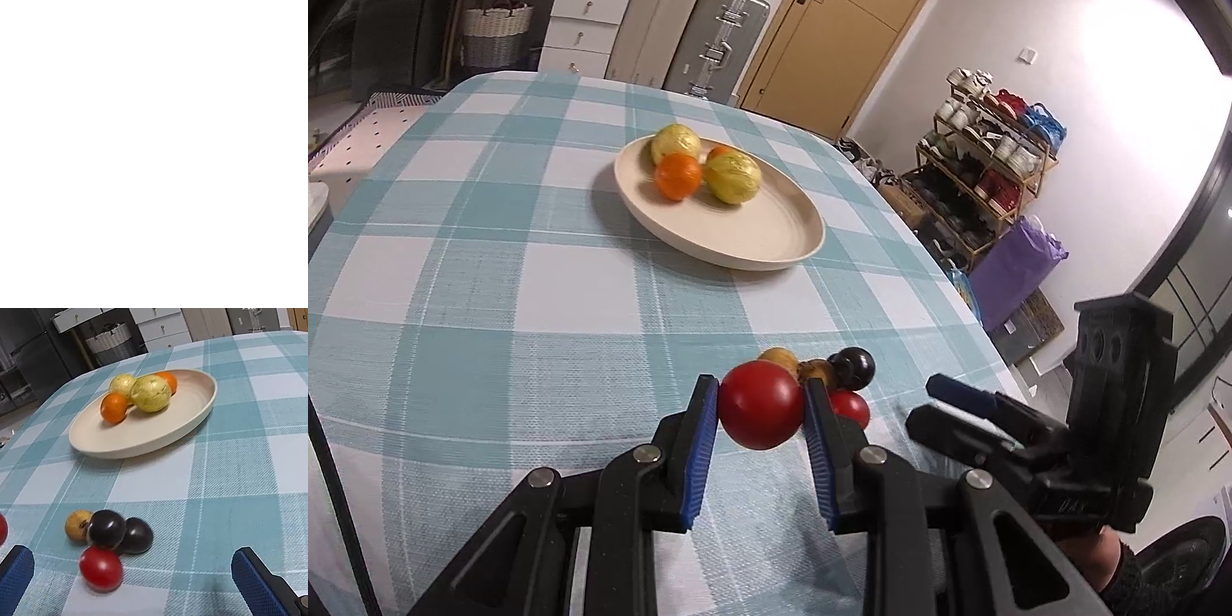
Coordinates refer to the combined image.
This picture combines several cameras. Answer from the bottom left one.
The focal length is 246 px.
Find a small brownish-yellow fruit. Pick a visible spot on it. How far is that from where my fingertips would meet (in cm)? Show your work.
Where the fingertips would meet: pixel (134, 550), depth ≈ 12.9 cm
Small brownish-yellow fruit: pixel (77, 524), depth ≈ 18.6 cm
Forward = object depth − fingertip depth = 18.6 − 12.9 = 5.7 cm
Right of the fingertips ≈ -4.4 cm
Down from the fingertips ≈ -0.4 cm
Straight-line distance = √(forward² + right² + down²) = √(5.7² + (-4.4)² + (-0.4)²) = 7.2 cm
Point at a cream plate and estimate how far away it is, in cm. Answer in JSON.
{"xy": [105, 442], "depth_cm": 30.1}
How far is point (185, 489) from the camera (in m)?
0.202
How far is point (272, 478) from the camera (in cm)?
17.2
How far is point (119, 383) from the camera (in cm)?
32.3
